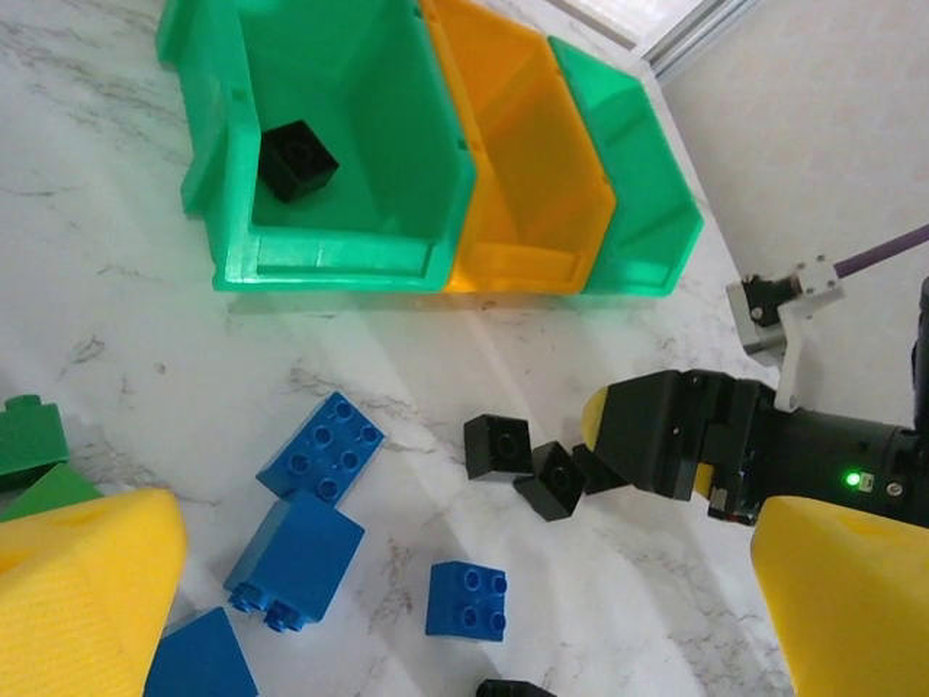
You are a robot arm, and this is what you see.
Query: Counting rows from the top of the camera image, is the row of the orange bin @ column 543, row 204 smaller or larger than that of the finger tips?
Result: The row number is smaller for the orange bin @ column 543, row 204.
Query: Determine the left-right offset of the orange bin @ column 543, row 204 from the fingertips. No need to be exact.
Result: The side-to-side move that centers the gripper on the orange bin @ column 543, row 204 is 2 in right.
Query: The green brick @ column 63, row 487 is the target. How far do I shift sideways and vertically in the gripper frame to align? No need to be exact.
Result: In the gripper's own frame, pointing the fingers straight at the green brick @ column 63, row 487 calls for a shift of 5 in left and 2 in down.
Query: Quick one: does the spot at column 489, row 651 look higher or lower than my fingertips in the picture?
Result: In the picture, the spot at column 489, row 651 appears lower than the fingertips.
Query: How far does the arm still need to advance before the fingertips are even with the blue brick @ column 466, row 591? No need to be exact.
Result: The forward offset of the blue brick @ column 466, row 591 from the gripper's fingertips along the tool axis is 4 in.
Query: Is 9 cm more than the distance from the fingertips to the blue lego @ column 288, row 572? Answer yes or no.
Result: No.
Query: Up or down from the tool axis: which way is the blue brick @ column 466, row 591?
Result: In gripper coordinates, pointing straight at the blue brick @ column 466, row 591 requires the gripper to move down.
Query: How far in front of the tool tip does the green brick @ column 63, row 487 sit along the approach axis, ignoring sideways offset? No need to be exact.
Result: The fingertips would come level with the green brick @ column 63, row 487 after a forward move of 2 in.
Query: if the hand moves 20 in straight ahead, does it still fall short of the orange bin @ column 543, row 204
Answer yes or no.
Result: No.
